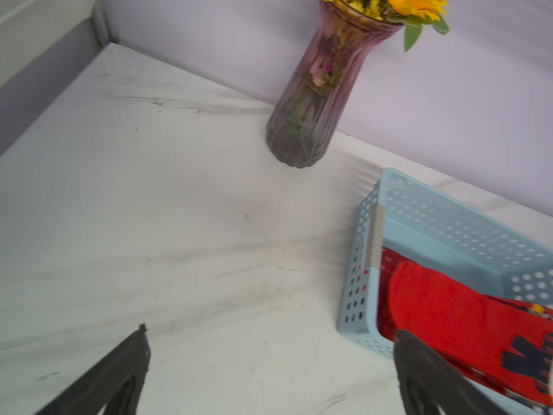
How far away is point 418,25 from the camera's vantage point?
0.218 metres

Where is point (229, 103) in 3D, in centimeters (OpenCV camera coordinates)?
(-8.2, -16.8, 42.3)

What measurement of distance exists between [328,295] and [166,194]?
24.5 cm

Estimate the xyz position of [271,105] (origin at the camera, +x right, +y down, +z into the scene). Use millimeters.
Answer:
(-10, -174, 448)

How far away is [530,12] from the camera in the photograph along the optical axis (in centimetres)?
30.4

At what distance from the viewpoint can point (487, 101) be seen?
1.289 feet

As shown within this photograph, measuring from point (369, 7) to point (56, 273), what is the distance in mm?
391

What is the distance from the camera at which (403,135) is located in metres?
0.470

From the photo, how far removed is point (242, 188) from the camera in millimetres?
356

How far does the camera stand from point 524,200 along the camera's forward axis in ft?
1.741

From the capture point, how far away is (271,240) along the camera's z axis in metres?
0.332

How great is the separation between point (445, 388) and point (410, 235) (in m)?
0.364

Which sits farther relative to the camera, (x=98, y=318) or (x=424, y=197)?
(x=424, y=197)

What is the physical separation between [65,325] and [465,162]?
2.179ft

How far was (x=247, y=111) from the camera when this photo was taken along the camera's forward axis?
0.426m

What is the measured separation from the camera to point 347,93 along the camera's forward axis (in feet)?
0.982

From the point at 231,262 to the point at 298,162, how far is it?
0.177m

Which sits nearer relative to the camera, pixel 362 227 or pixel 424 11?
pixel 424 11

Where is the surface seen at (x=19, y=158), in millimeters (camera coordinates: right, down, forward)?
(-310, -55, 292)

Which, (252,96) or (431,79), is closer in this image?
(431,79)

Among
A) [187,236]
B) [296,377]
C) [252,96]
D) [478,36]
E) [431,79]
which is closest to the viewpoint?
[296,377]

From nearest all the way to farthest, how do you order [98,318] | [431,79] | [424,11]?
[424,11], [98,318], [431,79]

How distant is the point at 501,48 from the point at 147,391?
578 mm
